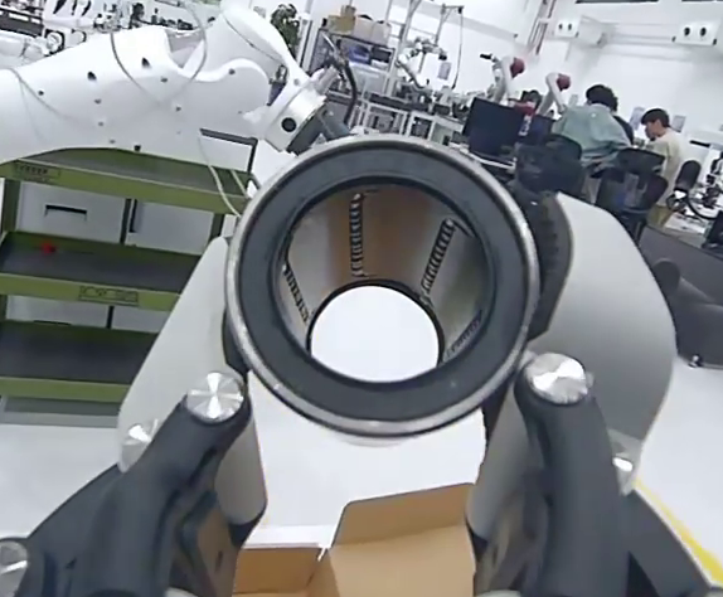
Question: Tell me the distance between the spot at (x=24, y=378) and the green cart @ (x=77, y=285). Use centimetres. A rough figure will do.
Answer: 33

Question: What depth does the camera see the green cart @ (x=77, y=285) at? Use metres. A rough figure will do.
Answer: 1.64

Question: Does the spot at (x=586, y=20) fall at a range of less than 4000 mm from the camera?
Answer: no

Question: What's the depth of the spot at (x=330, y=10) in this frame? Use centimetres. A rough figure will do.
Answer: 479

